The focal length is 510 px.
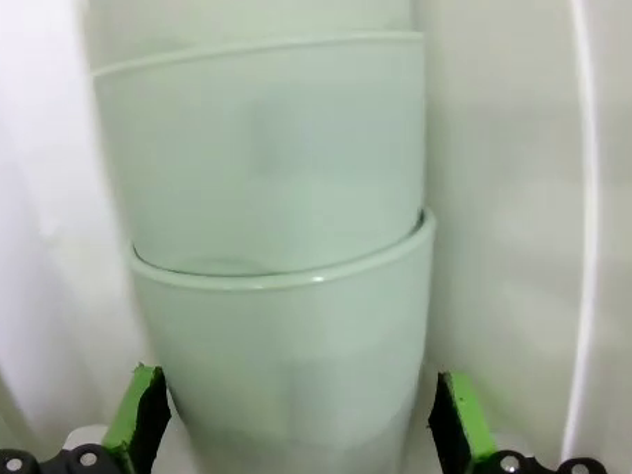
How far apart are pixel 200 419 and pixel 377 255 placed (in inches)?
2.27

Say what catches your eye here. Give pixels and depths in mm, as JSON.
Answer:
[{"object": "cups", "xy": [268, 334], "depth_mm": 98}]

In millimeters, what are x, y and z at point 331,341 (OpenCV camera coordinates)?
(3, 21, 100)

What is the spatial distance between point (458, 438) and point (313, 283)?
4.9 centimetres

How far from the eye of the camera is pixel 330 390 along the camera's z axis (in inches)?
4.05

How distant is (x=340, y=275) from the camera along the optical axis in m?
0.10

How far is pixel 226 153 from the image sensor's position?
0.295 ft

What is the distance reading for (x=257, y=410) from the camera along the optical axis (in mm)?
105

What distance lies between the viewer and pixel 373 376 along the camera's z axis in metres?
0.11

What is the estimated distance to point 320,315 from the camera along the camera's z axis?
0.10 metres

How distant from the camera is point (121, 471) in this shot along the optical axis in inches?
3.28

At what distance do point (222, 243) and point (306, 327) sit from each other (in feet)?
0.08

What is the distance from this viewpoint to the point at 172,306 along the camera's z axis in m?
0.10

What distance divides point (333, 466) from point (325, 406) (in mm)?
20

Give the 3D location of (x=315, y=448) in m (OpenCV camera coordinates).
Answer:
(0.001, 0.048, 0.109)
